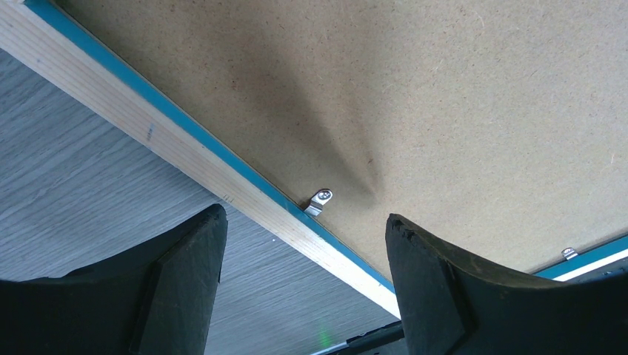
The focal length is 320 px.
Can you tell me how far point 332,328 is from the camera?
284mm

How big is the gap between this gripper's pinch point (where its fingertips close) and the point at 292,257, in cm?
5.8

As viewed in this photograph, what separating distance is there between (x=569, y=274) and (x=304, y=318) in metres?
0.21

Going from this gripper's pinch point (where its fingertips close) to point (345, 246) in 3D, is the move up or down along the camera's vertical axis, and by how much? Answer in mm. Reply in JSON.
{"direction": "down", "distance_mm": 22}

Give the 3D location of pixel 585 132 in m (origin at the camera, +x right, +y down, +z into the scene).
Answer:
(0.135, -0.023, 0.157)

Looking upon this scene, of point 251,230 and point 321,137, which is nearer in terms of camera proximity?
point 321,137

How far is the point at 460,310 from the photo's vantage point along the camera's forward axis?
75 millimetres

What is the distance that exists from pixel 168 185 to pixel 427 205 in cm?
12.9

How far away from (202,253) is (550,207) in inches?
7.73

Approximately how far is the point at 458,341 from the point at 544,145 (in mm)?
125

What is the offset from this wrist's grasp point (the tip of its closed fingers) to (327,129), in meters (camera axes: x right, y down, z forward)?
(0.009, -0.038, -0.021)

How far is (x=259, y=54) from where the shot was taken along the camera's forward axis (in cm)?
10.8

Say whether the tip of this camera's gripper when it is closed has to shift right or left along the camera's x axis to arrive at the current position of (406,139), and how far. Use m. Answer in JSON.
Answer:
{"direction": "right", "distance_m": 0.043}

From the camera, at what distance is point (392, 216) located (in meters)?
0.14

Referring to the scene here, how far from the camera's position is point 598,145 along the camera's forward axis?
0.17m

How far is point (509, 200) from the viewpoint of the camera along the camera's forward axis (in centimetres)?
17.8

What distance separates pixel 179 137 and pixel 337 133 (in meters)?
0.06

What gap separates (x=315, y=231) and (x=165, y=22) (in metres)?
0.11

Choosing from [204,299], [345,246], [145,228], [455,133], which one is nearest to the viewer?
[204,299]

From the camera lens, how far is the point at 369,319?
11.26 inches

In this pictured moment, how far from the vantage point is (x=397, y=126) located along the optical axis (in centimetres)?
13.1

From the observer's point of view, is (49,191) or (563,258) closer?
(49,191)

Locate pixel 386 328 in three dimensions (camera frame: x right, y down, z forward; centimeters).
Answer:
(7.0, 14.6, 30.7)

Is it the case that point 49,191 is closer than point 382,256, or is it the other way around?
point 49,191

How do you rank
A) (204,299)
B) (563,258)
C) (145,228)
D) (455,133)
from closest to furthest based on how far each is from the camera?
(204,299) < (455,133) < (145,228) < (563,258)

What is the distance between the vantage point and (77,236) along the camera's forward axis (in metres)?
0.16

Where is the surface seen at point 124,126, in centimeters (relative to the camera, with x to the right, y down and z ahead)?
(-6.4, -1.7, 10.7)
